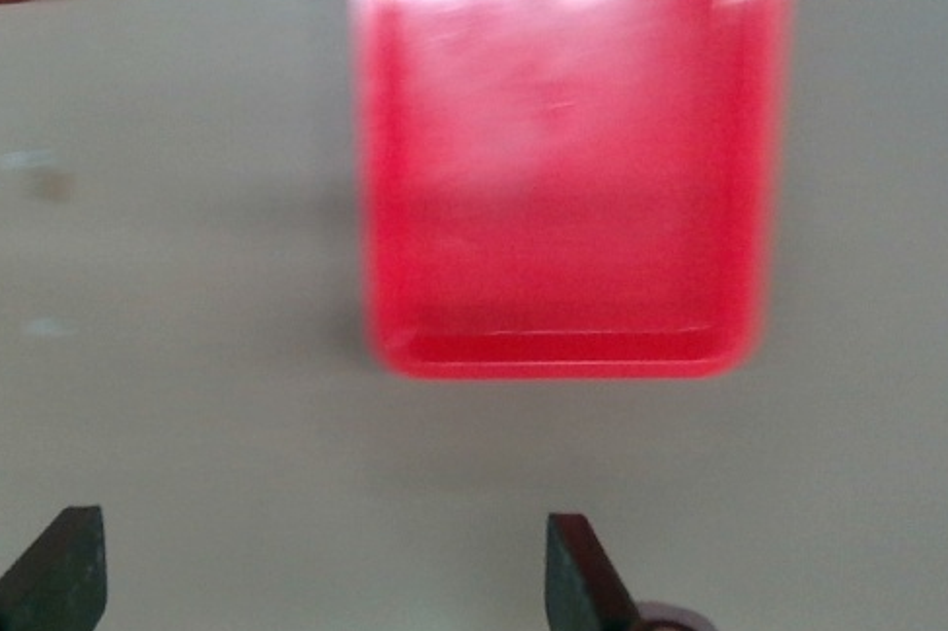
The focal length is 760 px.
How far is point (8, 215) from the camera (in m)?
0.567
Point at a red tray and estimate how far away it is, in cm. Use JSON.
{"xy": [569, 28], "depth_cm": 50.0}
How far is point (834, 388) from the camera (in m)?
0.548
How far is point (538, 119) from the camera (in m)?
0.517
